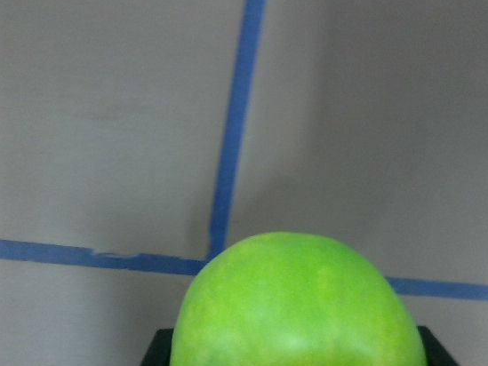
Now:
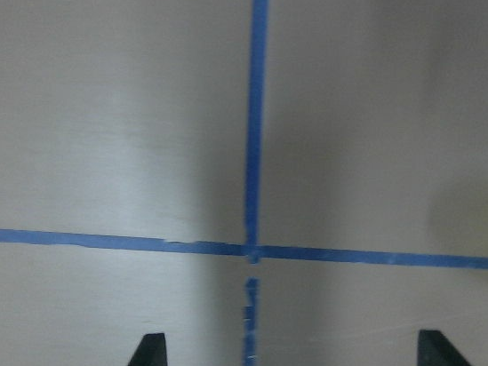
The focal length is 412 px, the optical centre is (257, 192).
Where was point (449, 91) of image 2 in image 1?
[480, 72]
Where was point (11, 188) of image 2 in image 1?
out of view
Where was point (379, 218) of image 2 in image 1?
[387, 231]
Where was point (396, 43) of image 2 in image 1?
[419, 3]
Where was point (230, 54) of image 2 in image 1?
out of view
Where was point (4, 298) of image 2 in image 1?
out of view
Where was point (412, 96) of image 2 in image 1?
[435, 74]
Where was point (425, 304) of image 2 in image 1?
hidden
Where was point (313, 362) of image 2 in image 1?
out of view
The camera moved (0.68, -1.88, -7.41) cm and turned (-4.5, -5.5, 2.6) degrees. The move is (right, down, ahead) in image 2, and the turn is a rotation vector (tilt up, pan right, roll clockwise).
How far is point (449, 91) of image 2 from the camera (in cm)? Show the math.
Match in image 1: (480, 72)
Lens distortion: small
With the camera's turn undone = (480, 72) rotated by (4.5, 5.5, -2.6) degrees = (534, 15)
Shift in x = 534 - 449 = 85 px
Pixels from centre = 534 - 257 = 277 px
Depth = (focal length * move right - pixels from centre * move ahead) / shift = (412 * 0.68 - 277 * (-7.41)) / 85 = (280.16 - (-2052.57)) / 85 = 2332.73 / 85 = 27.4 cm
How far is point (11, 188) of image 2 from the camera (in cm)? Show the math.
Match in image 1: out of view, so can't triangulate
Estimated depth ≈ 28.4 cm
